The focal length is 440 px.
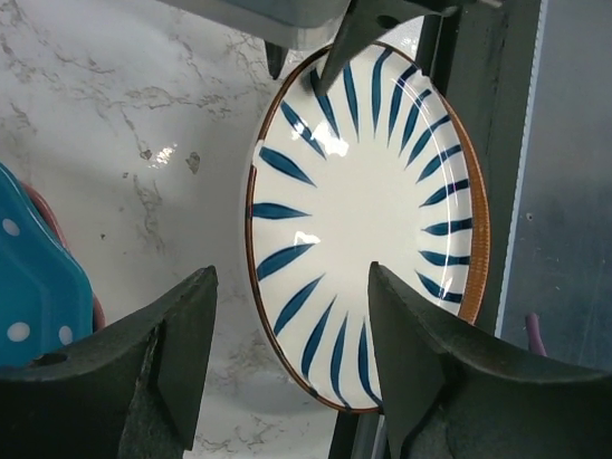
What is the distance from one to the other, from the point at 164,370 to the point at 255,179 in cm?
10.2

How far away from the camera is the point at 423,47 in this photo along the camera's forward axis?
1.138 feet

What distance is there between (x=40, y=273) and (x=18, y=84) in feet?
0.278

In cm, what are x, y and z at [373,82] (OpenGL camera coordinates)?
(3.8, 8.4, -24.9)

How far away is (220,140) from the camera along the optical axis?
23.7 centimetres

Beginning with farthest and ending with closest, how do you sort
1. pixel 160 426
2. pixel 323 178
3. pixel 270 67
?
pixel 323 178
pixel 270 67
pixel 160 426

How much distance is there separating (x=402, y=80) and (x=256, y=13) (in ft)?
0.731

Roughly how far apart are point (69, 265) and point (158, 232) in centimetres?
5.9

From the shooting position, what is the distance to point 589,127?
0.512 meters

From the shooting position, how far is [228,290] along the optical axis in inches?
9.37

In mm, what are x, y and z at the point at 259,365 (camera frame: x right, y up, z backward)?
(-27, -77, -249)

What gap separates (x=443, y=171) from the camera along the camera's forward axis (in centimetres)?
30.1

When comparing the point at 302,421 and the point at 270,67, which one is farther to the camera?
the point at 302,421

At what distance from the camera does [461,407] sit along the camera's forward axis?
0.066 m

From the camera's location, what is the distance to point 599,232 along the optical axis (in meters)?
0.516

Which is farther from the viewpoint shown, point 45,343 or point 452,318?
point 45,343

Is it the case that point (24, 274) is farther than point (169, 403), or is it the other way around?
point (24, 274)

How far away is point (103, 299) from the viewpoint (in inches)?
7.87

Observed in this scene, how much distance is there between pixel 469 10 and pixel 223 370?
1.164ft

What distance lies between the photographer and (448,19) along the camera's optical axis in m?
0.365

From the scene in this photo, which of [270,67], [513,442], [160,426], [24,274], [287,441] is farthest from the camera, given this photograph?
[287,441]

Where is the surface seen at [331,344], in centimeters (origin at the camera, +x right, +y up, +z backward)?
(1.3, -6.0, -23.1)

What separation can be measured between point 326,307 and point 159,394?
0.149 meters
